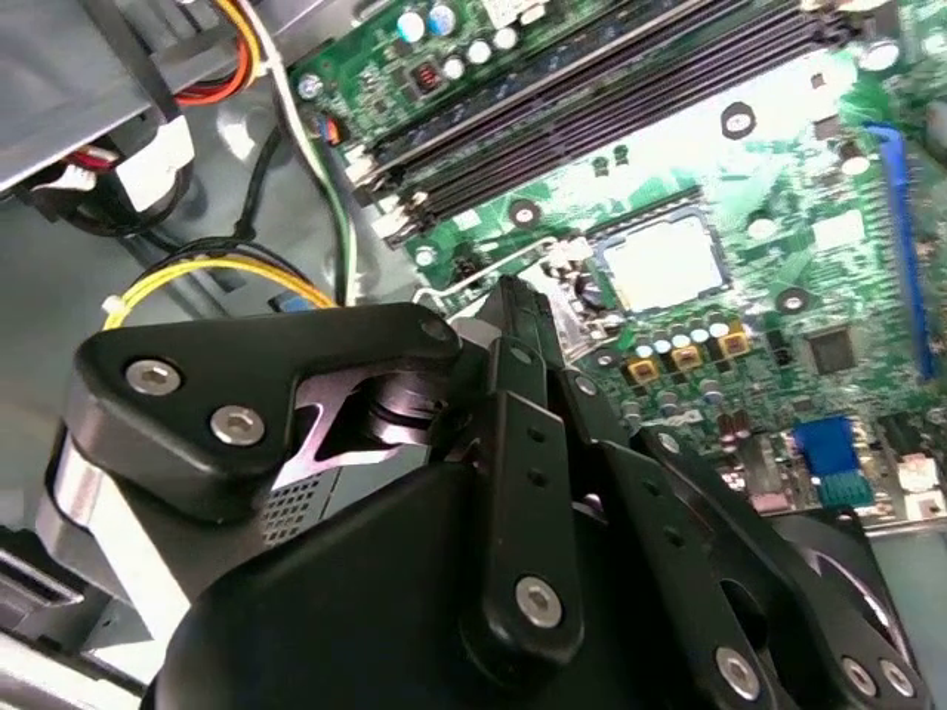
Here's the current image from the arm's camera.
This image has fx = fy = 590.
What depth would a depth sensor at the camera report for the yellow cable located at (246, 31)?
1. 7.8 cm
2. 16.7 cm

2

